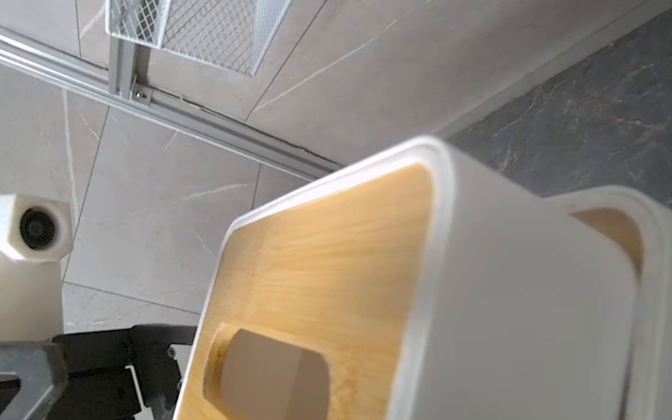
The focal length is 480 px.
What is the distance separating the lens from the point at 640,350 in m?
0.107

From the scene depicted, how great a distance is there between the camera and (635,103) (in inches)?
16.75

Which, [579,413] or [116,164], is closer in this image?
[579,413]

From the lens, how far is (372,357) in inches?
3.59

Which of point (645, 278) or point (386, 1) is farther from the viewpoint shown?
point (386, 1)

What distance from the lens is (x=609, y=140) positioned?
436mm

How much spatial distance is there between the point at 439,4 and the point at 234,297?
0.418 meters

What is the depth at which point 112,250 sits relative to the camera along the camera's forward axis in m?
0.720

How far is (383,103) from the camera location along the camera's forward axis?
0.695m

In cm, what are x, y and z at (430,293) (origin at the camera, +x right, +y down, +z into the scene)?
(1.6, 1.4, 8.4)

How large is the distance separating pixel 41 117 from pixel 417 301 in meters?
0.787

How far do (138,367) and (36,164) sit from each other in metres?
0.554

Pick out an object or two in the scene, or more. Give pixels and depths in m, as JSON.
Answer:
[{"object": "top box", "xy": [480, 418], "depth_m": 0.084}]

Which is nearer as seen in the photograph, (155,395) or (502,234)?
(502,234)

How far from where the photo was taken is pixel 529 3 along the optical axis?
502mm

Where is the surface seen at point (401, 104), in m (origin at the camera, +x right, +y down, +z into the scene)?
(0.087, -0.128, 0.691)

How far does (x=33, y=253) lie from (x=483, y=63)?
19.70 inches

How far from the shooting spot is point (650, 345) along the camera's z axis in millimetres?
107
